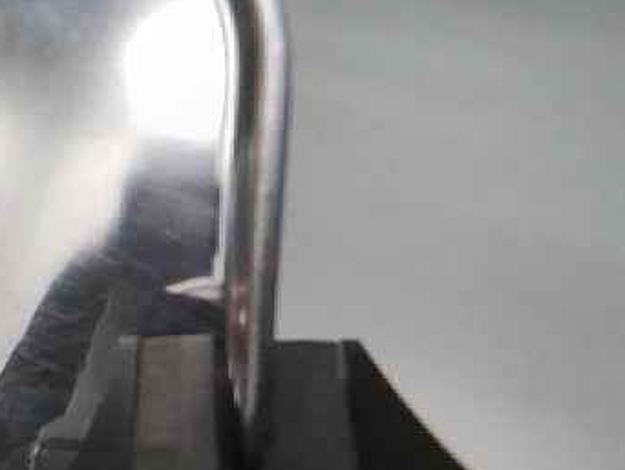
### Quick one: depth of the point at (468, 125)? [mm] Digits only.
1593

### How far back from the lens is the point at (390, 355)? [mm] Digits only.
1333

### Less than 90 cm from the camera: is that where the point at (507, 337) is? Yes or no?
no

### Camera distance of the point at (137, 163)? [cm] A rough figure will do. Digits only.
19

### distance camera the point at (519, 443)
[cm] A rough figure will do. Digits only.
125

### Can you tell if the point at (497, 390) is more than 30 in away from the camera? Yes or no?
yes

